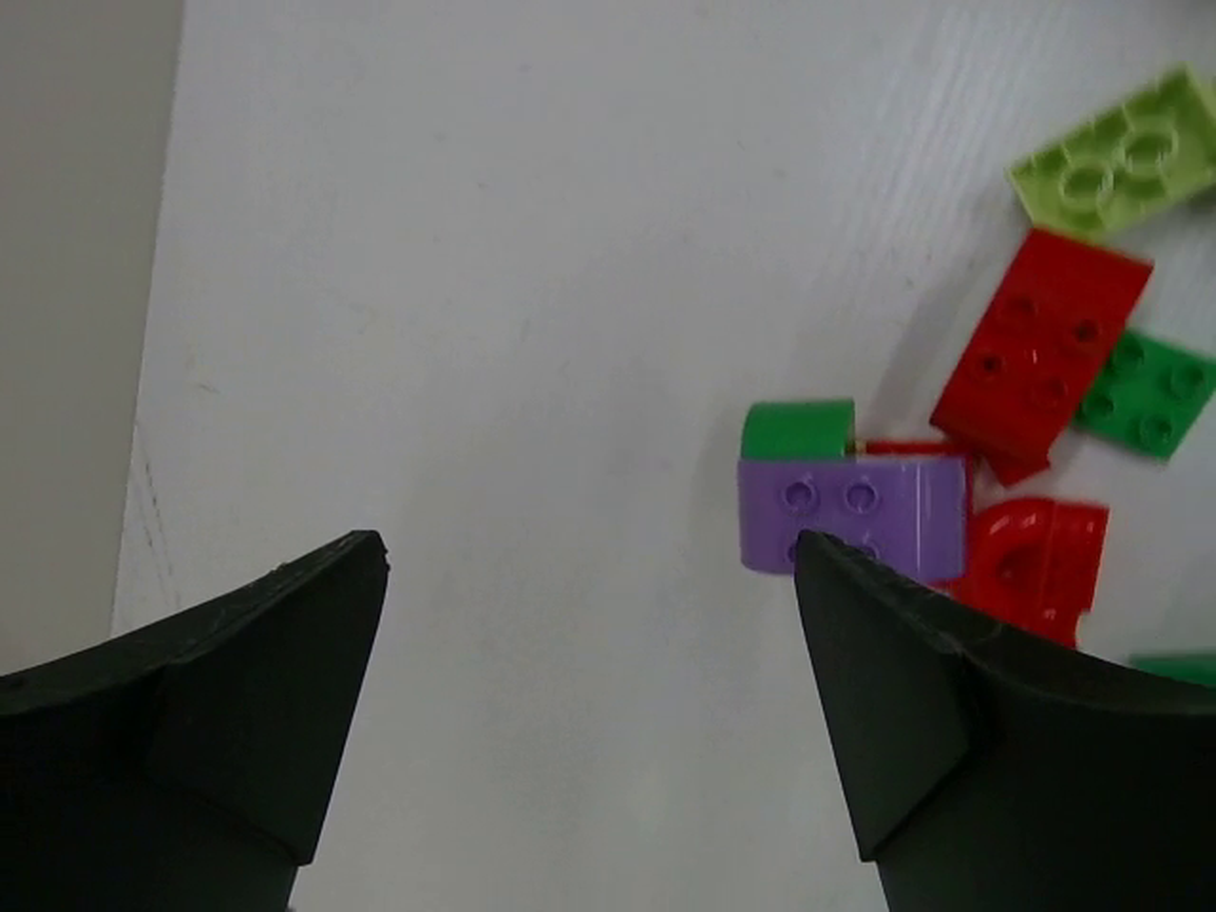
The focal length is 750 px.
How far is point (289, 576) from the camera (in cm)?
11.8
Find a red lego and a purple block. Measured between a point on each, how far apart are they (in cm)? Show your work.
Red lego: pixel (1045, 337), depth ≈ 19.4 cm
Purple block: pixel (897, 508), depth ≈ 19.3 cm
Offset across the image ≈ 6.0 cm
Depth offset = 19.4 - 19.3 = 0.1 cm
Straight-line distance = √(offset across the image² + depth offset²) = √(6.0² + 0.1²) = 6.0 cm
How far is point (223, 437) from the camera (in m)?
0.436
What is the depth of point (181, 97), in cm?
41.7
